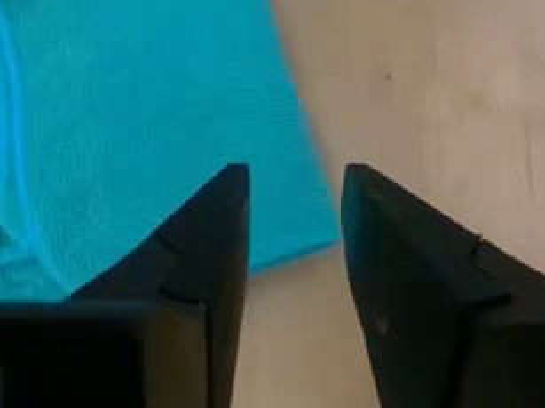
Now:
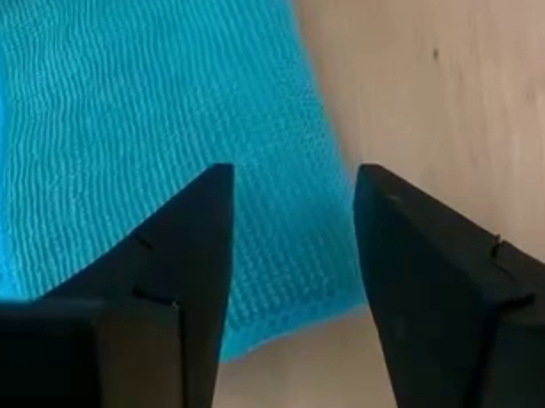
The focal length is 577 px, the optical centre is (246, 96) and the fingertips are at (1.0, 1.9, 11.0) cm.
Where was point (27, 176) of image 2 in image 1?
[46, 149]
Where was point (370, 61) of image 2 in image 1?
[336, 77]
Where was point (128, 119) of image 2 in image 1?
[137, 103]
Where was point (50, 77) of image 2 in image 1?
[65, 68]
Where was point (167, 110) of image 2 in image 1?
[173, 97]
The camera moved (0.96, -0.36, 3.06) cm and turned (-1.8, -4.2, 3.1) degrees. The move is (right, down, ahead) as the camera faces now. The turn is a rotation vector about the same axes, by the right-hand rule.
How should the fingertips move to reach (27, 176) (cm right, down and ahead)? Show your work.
In image 1: (46, 149)
Lens distortion: small
Without the rotation = (46, 149) rotated by (1.8, 4.2, -3.1) degrees = (95, 139)
Shift in x = 95 - 27 = 68 px
Pixels from centre = 95 - 246 = -151 px
Depth = (focal length · move right - pixels from centre · move ahead) / shift = (577 · 0.96 - (-151) · 3.06) / 68 = (553.92 - (-462.06)) / 68 = 1015.98 / 68 = 14.9 cm
Right of the camera = (x - centre x) · depth / focal length = (27 - 246) · 14.9 / 577 = -5.7 cm
Down from the camera = (y - centre y) · depth / focal length = (176 - 96) · 14.9 / 577 = 2.1 cm
From the fingertips = (right, down, depth) - fingertips = (-5.7, 2.1, 14.9) - (1.0, 1.9, 11.0) = (-6.7, 0.2, 3.9) cm
If I closed now, would that point be between the fingertips? no
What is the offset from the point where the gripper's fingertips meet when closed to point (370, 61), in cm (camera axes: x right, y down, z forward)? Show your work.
In image 1: (336, 77)
Lens distortion: small
Without the rotation = (336, 77) rotated by (1.8, 4.2, -3.1) degrees = (378, 52)
Shift in y = 52 - 61 = -9 px, too small to triangulate
Estimated depth ≈ 14.5 cm
Right of the camera = (x - centre x) · depth / focal length = (370 - 246) · 14.5 / 577 = 3.1 cm
Down from the camera = (y - centre y) · depth / focal length = (61 - 96) · 14.5 / 577 = -0.9 cm
From the fingertips = (right, down, depth) - fingertips = (3.1, -0.9, 14.5) - (1.0, 1.9, 11.0) = (2.1, -2.8, 3.5) cm
If I closed now, would that point be between the fingertips? no
